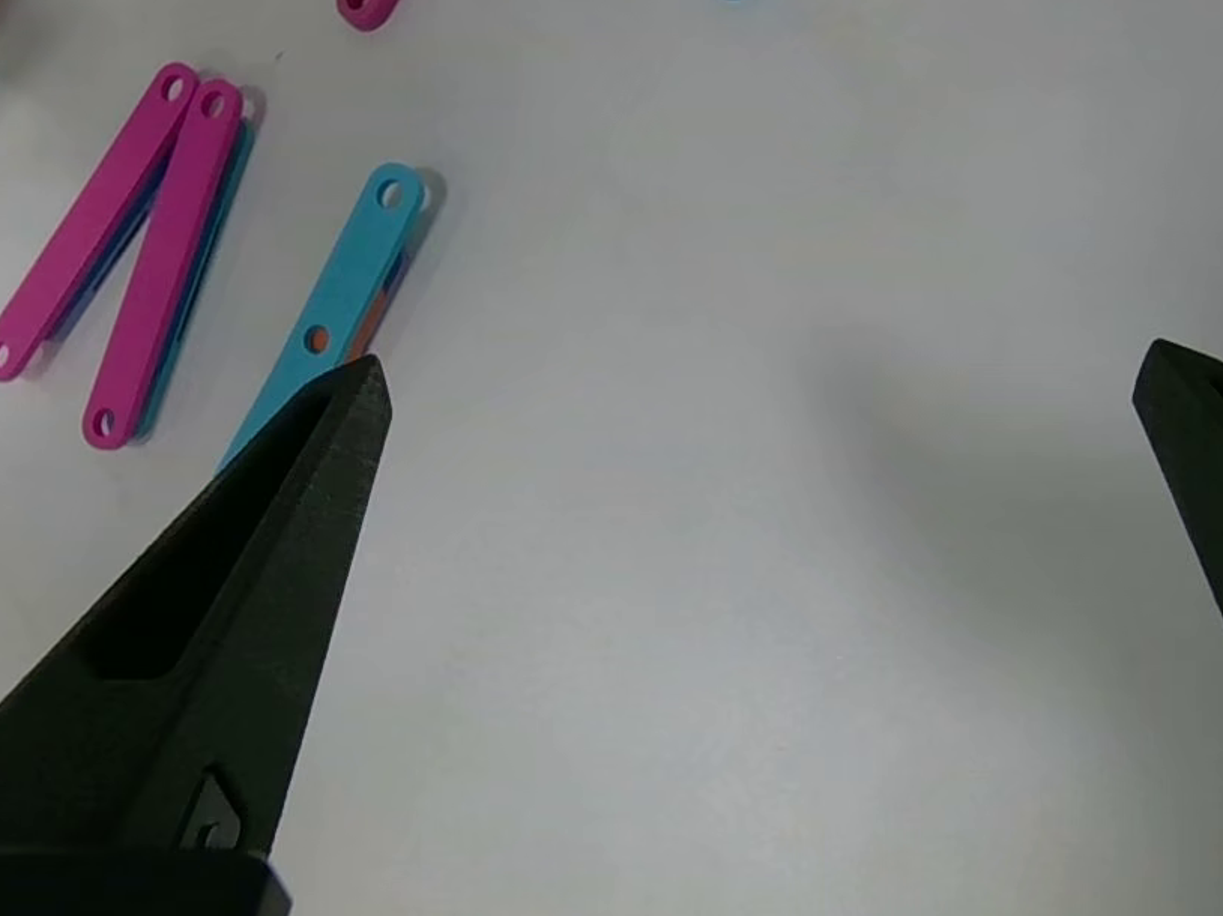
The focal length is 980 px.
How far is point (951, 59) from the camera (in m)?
0.266
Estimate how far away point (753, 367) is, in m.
0.268
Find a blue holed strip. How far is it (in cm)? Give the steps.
Location: (242, 143)
Opposite edges: (137, 441), (250, 126)
Apparent size = √((250 - 137)² + (441 - 126)²) = 335 px
Actual size ≈ 11.4 cm
Depth = focal length · actual size / apparent size = 980 · 11.4 / 335 = 33.3 cm
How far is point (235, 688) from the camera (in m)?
0.081
